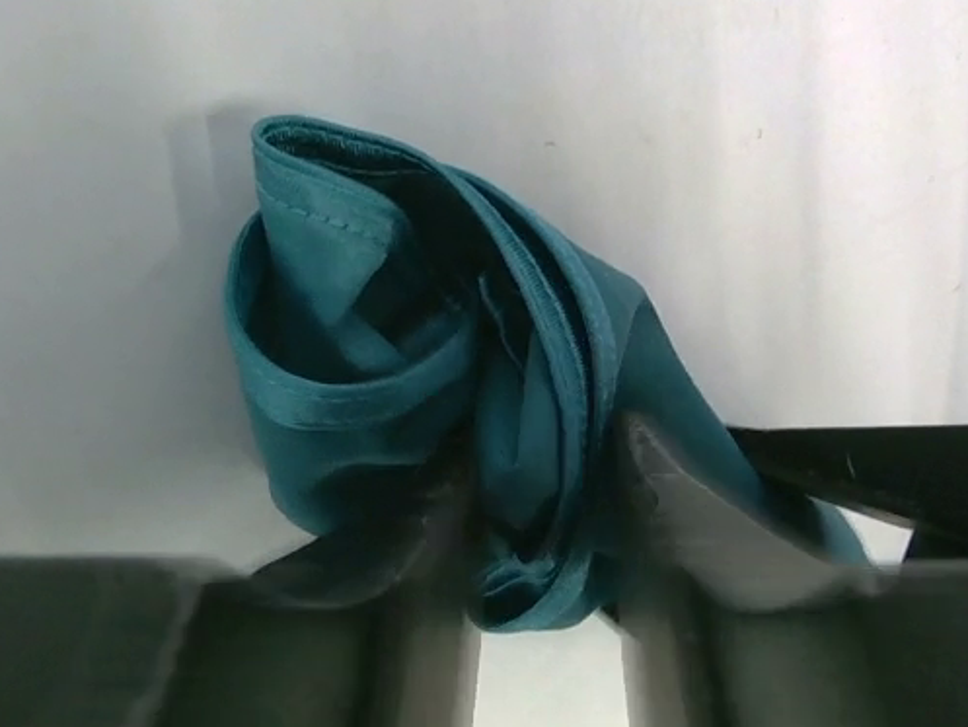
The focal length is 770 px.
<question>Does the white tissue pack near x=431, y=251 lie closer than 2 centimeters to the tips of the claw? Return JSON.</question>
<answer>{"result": null}</answer>
